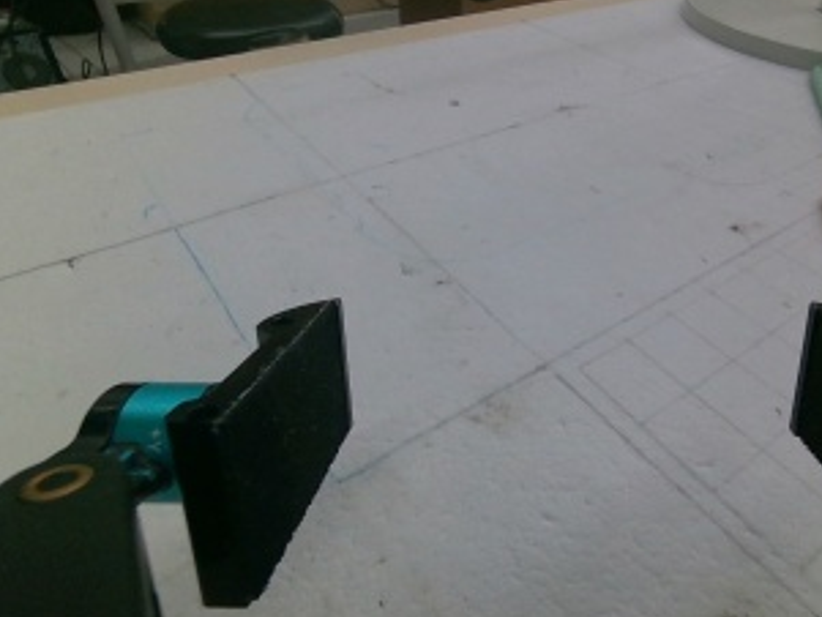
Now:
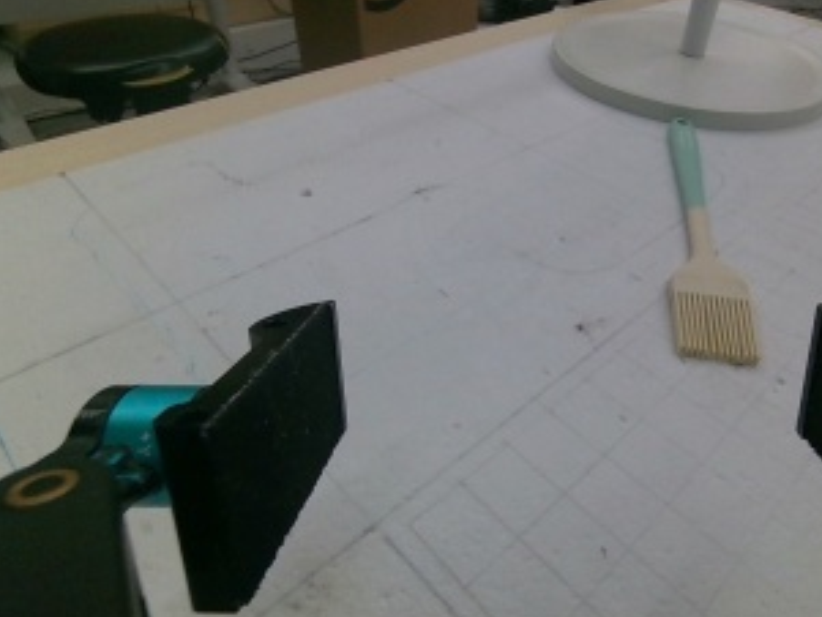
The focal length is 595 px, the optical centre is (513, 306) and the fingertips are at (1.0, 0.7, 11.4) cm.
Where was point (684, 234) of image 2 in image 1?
out of view
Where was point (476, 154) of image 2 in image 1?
[615, 83]
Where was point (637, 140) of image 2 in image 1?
[778, 83]
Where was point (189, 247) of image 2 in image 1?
[350, 136]
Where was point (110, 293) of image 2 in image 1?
[283, 165]
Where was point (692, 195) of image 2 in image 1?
out of view
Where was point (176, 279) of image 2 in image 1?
[340, 159]
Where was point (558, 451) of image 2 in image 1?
[723, 325]
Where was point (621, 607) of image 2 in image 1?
[801, 459]
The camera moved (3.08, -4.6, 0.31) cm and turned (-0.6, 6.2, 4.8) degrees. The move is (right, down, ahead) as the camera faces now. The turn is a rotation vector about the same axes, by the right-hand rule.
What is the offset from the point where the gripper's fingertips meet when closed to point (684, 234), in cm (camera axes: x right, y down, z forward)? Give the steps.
Same point in image 1: out of view, so can't triangulate
Estimated depth: about 28.1 cm
Right of the camera = (x - centre x) * depth / focal length = (684 - 513) * 28.1 / 595 = 8.1 cm
Down from the camera = (y - centre y) * depth / focal length = (234 - 306) * 28.1 / 595 = -3.4 cm
Offset = (right, down, depth) - fingertips = (8.1, -3.4, 28.1) - (1.0, 0.7, 11.4) = (7.1, -4.1, 16.7) cm
Between the fingers? no
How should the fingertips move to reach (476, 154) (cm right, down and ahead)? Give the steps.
Same point in image 1: (615, 83)
Lens distortion: small
Without the rotation = (615, 83) rotated by (0.6, -6.2, -4.8) degrees = (531, 73)
Disparity in y = 73 - 154 = -81 px
Pixels from centre = 73 - 306 = -233 px
Depth = (focal length * move down - pixels from centre * move ahead) / disparity = (595 * (-4.6) - (-233) * 0.31) / (-81) = (-2737 - (-72.23)) / (-81) = -2664.77 / (-81) = 32.9 cm
Right of the camera = (x - centre x) * depth / focal length = (476 - 513) * 32.9 / 595 = -2.0 cm
Down from the camera = (y - centre y) * depth / focal length = (154 - 306) * 32.9 / 595 = -8.4 cm
Offset = (right, down, depth) - fingertips = (-2.0, -8.4, 32.9) - (1.0, 0.7, 11.4) = (-3.0, -9.1, 21.5) cm
Between the fingers? no
